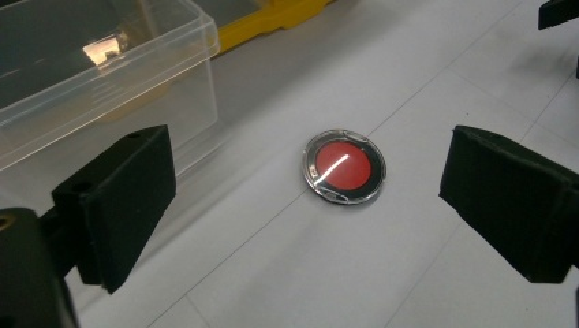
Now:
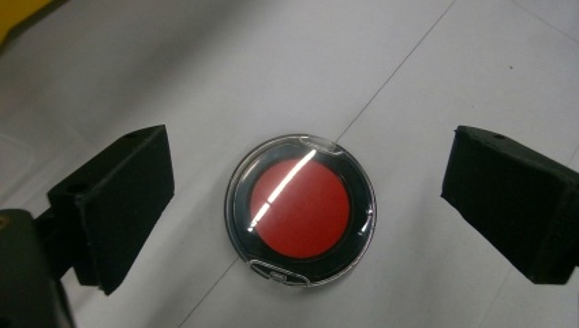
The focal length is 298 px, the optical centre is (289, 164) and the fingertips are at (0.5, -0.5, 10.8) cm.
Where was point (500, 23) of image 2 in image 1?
[460, 91]
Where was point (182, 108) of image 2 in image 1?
[276, 114]
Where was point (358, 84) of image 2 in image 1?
[377, 111]
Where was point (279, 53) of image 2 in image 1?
[332, 92]
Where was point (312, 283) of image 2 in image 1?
[349, 201]
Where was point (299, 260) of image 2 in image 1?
[343, 189]
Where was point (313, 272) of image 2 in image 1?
[350, 196]
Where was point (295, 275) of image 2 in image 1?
[341, 196]
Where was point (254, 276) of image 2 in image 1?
[316, 199]
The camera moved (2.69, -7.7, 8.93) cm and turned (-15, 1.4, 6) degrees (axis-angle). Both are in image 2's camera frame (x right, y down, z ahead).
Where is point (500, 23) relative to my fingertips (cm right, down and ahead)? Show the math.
Same point in image 1: (460, 91)
Lens distortion: small
Corrected for the turn = (460, 91) rotated by (15, -1.4, -6) degrees = (456, -18)
Parallax in x = 456 − 500 = -44 px
Pixels from centre = 456 − 289 = 167 px
Depth = (focal length × move right − pixels from centre × move ahead) ÷ parallax = (298 × 2.69 − 167 × 8.93) ÷ (-44) = (801.62 − 1491.31) ÷ (-44) = -689.69 ÷ (-44) = 15.7 cm
Right of the camera ≈ 11.3 cm
Down from the camera ≈ -7.4 cm
From the fingertips = (right, down, depth) − fingertips = (11.3, -7.4, 15.7) − (0.5, -0.5, 10.8) = (10.8, -6.9, 4.9) cm
If I closed now, would that point be between the fingertips? no
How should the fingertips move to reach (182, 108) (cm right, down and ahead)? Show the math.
Same point in image 1: (276, 114)
Lens distortion: small
Corrected for the turn = (276, 114) rotated by (15, -1.4, -6) degrees = (257, 30)
Parallax in y = 30 − 108 = -78 px
Pixels from centre = 30 − 164 = -134 px
Depth = (focal length × move down − pixels from centre × move ahead) ÷ parallax = (298 × (-7.7) − (-134) × 8.93) ÷ (-78) = (-2294.6 − (-1196.62)) ÷ (-78) = -1097.98 ÷ (-78) = 14.1 cm
Right of the camera = (x − centre x) × depth ÷ focal length = (182 − 289) × 14.1 ÷ 298 = -5.1 cm
Down from the camera = (y − centre y) × depth ÷ focal length = (108 − 164) × 14.1 ÷ 298 = -2.6 cm
From the fingertips = (right, down, depth) − fingertips = (-5.1, -2.6, 14.1) − (0.5, -0.5, 10.8) = (-5.6, -2.1, 3.3) cm
If I closed now, would that point be between the fingertips? no
